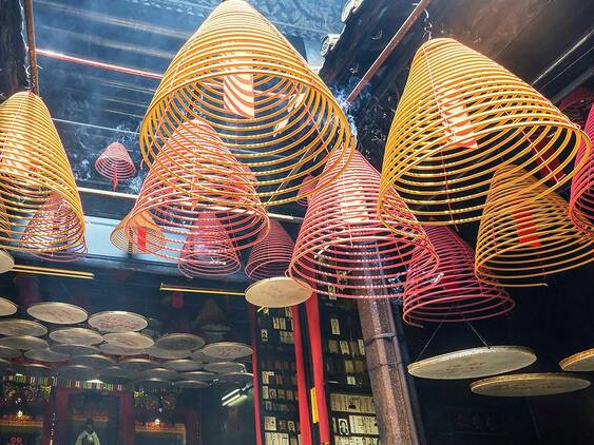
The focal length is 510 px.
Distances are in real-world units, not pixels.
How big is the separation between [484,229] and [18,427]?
40.4 feet

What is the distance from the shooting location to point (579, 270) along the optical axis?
4622mm

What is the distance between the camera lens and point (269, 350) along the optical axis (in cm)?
727

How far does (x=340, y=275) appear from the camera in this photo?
259 centimetres

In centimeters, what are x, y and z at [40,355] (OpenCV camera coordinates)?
(-399, 208, 774)

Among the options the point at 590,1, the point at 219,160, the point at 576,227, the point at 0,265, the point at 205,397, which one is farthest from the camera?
the point at 205,397

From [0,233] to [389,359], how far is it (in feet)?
14.3

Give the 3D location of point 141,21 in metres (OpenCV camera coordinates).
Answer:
(-1.39, -1.81, 4.53)

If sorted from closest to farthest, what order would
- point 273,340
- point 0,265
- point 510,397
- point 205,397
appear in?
point 0,265
point 510,397
point 273,340
point 205,397

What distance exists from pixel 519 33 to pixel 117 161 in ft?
12.3

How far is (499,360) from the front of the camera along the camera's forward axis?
3.32 metres

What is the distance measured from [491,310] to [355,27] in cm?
289

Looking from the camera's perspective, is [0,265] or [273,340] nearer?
[0,265]

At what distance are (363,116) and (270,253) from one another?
1.49 m

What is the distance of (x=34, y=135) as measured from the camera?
2142 millimetres

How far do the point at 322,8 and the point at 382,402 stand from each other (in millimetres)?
3564

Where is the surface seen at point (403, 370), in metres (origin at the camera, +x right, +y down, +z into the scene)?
(0.82, 1.15, 4.01)

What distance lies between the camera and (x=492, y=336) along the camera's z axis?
4.85 m

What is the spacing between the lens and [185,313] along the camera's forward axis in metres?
7.82

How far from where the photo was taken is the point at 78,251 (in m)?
5.40

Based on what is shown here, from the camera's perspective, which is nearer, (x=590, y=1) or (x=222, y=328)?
(x=590, y=1)

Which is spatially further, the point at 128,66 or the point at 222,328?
the point at 222,328

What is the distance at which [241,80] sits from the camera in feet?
6.11
